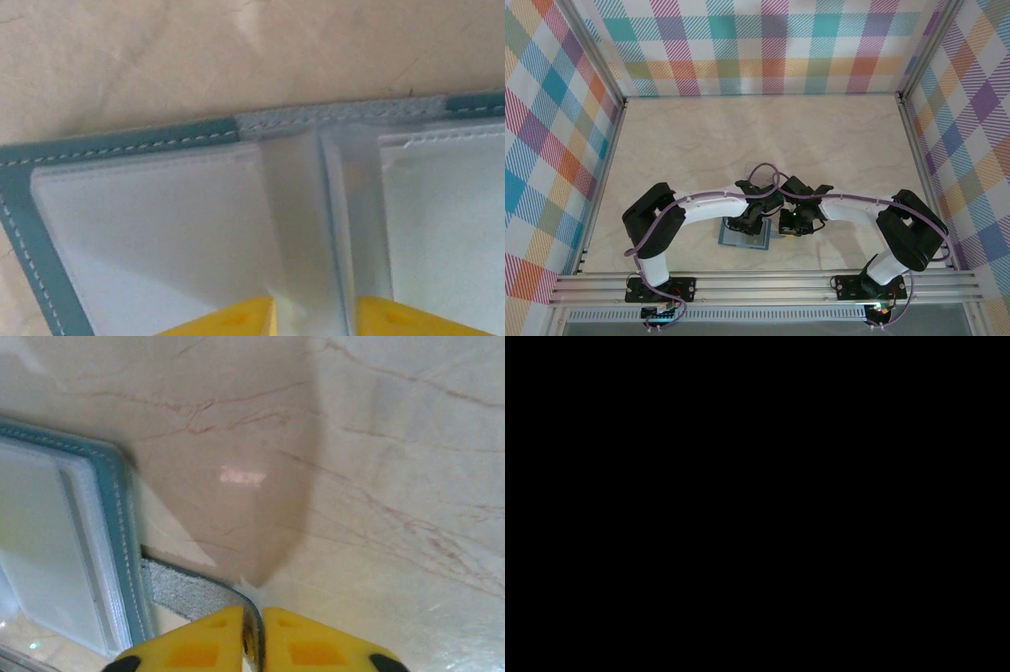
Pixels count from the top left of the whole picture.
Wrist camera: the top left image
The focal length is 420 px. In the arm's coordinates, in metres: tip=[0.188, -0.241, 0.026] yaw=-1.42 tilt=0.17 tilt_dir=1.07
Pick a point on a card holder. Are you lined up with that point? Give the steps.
Card holder: pixel (115, 139)
Where the gripper would land: (321, 289)
Error right in the image ≈ -0.048 m
Error up in the image ≈ 0.037 m
Image right, in the arm's axes = (cos(yaw), sin(yaw)) = (cos(-1.42), sin(-1.42)) = (0.150, -0.989)
Image up, in the arm's axes = (-sin(yaw), cos(yaw)) = (0.989, 0.150)
Move = error right × image right + error up × image up = -0.048 × (0.150, -0.989) + 0.037 × (0.989, 0.150) = (0.029, 0.053) m
Target = tip + move = (0.188, -0.241) + (0.029, 0.053) = (0.217, -0.188) m
Distance to move = √(0.029² + 0.053²) = 0.060 m
Lined up (within 0.02 m)? 0.060 ≥ 0.02, so no
